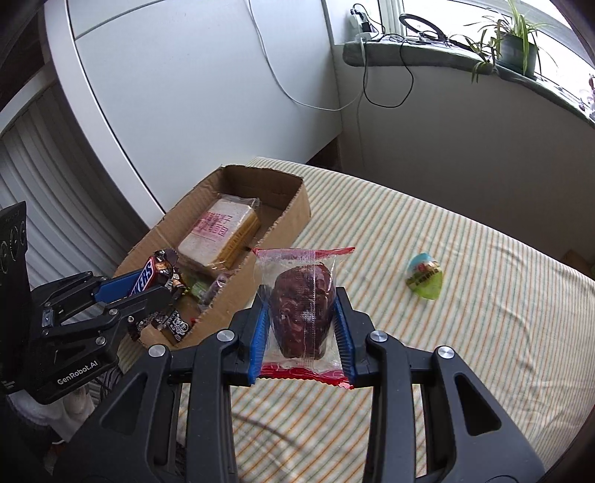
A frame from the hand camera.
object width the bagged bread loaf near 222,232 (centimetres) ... 10.5
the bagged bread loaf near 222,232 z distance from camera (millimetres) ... 272
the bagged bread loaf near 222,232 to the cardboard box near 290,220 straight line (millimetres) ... 88
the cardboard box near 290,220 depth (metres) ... 0.257
